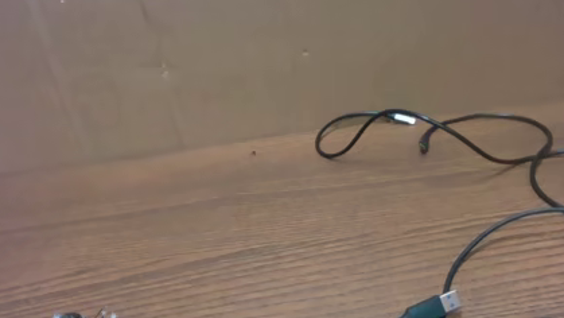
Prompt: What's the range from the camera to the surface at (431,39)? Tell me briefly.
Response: Along the camera's viewing axis, the surface at (431,39) is 57.3 cm out.

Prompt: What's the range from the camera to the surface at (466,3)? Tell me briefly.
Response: Along the camera's viewing axis, the surface at (466,3) is 55.1 cm out.

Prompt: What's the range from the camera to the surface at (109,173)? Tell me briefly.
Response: Along the camera's viewing axis, the surface at (109,173) is 62.0 cm out.

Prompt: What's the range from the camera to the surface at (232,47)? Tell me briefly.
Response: Along the camera's viewing axis, the surface at (232,47) is 59.1 cm out.

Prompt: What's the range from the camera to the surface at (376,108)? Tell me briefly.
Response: Along the camera's viewing axis, the surface at (376,108) is 61.8 cm out.

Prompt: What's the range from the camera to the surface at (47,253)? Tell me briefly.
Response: Along the camera's viewing axis, the surface at (47,253) is 46.5 cm out.

